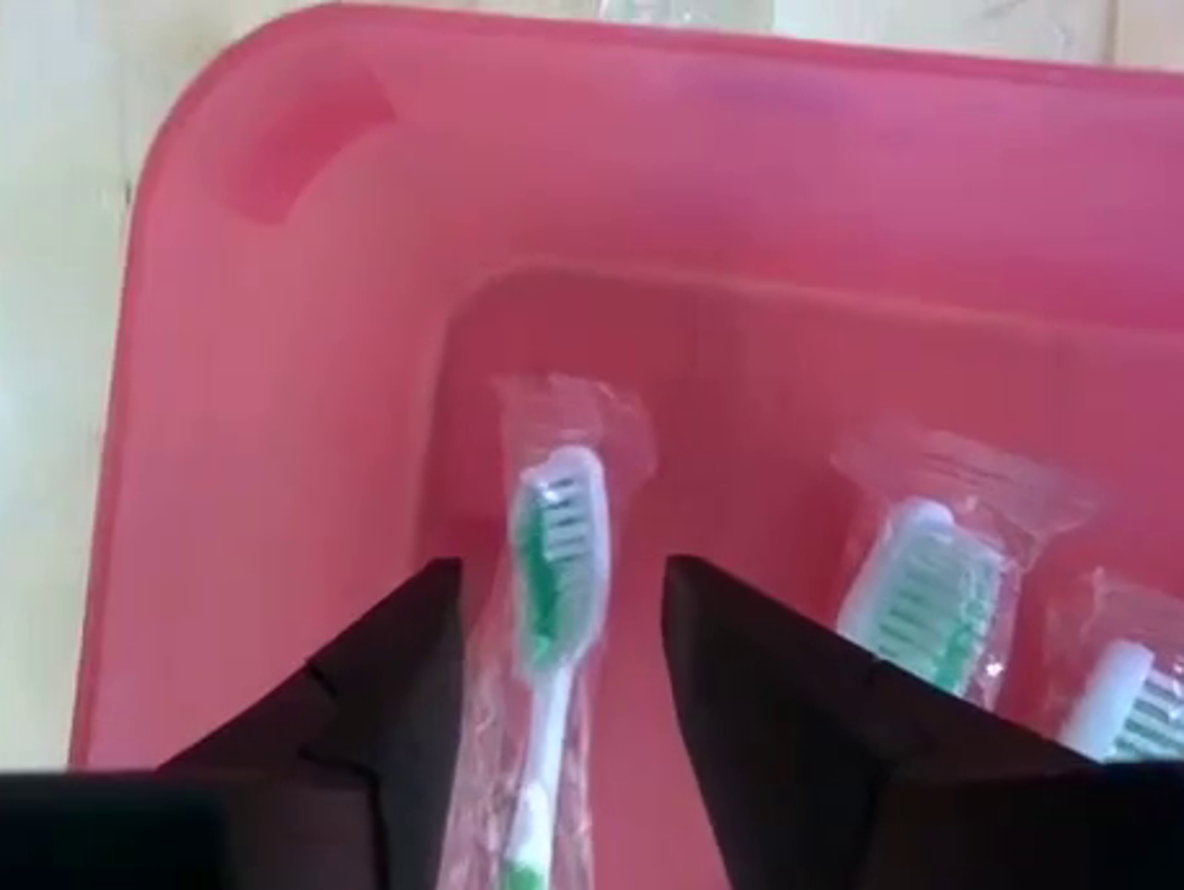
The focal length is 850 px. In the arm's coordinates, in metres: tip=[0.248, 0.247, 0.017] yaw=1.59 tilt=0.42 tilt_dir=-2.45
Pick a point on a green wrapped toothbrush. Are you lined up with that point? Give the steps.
Green wrapped toothbrush: at (559, 490)
Going straight down, the gripper lands at: (592, 587)
Gap right in the picture ≈ -0.005 m
Gap up in the picture ≈ 0.013 m
Picture right, in the arm's axes = (cos(yaw), sin(yaw)) = (cos(1.59), sin(1.59)) = (-0.019, 1.000)
Picture up, in the arm's axes = (-sin(yaw), cos(yaw)) = (-1.000, -0.019)
Move = gap right · picture right + gap up · picture up = -0.005 · (-0.019, 1.000) + 0.013 · (-1.000, -0.019) = (-0.013, -0.005) m
New position = tip + move = (0.248, 0.247) + (-0.013, -0.005) = (0.235, 0.242) m
Length of the move = √((-0.013)² + (-0.005)²) = 0.014 m
Lined up (within 0.02 m)? 0.014 < 0.02, so yes
